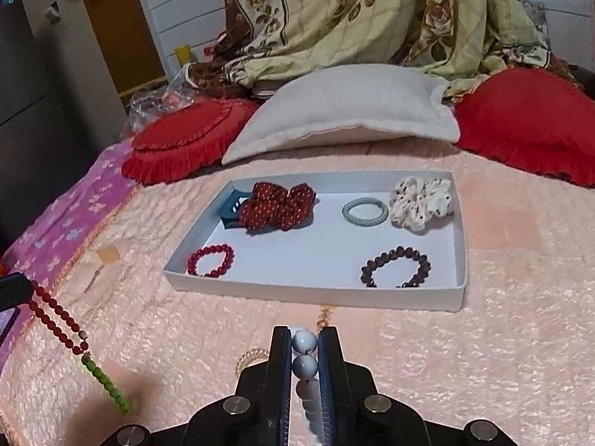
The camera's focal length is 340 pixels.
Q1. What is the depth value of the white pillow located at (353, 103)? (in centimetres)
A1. 51.8 cm

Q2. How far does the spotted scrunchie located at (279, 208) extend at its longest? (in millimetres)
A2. 94 mm

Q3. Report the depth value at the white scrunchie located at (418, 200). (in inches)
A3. 14.7 in

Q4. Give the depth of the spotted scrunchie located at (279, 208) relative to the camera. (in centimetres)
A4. 43.8 cm

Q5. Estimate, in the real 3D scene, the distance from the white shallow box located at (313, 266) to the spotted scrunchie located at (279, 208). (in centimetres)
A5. 10.0 cm

